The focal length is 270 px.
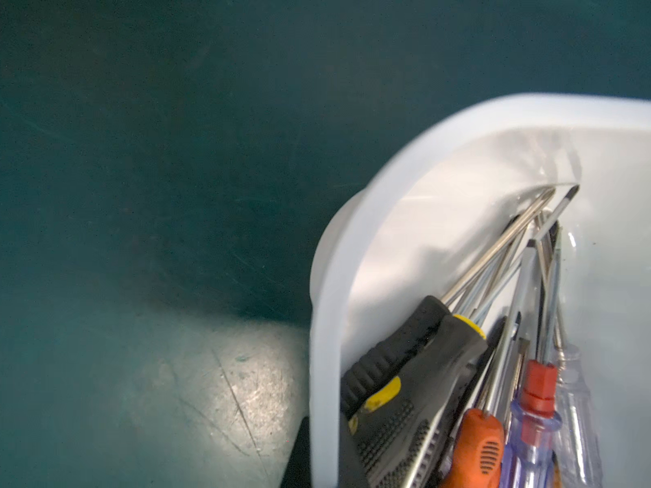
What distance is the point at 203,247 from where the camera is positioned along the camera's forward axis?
0.108 m

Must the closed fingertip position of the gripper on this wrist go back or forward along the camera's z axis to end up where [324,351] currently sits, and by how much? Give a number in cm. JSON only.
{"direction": "back", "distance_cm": 2.4}

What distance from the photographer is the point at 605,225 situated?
0.124 m

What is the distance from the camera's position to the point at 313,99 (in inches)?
4.18

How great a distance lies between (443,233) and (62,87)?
0.149 metres

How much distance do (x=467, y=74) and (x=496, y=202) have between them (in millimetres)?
52

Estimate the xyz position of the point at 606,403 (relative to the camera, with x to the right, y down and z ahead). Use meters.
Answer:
(0.139, 0.074, 0.133)

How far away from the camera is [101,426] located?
4.45 inches

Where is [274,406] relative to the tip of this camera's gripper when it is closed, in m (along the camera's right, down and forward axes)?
(-0.023, 0.018, 0.034)

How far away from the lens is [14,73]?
8.8 centimetres

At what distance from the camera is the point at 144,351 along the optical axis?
0.111 m

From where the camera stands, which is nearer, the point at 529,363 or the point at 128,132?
the point at 128,132

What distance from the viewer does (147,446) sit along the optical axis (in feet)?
0.389

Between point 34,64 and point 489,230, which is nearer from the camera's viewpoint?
point 34,64

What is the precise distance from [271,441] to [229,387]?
0.117 ft

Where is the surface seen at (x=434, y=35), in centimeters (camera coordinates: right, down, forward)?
(4.3, -7.7, 11.1)

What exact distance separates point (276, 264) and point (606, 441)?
0.589ft

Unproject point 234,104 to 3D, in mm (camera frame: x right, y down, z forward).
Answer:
(-33, -48, 102)

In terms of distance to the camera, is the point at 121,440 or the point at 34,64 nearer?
the point at 34,64

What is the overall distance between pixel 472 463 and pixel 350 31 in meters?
0.166

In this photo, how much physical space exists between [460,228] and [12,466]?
0.698ft

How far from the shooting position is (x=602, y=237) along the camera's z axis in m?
0.127

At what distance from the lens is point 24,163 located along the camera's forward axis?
9.2 cm

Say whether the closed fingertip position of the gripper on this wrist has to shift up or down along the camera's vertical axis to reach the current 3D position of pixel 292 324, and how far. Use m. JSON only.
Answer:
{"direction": "up", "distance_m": 0.020}

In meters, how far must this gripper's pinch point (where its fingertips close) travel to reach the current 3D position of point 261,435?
0.057
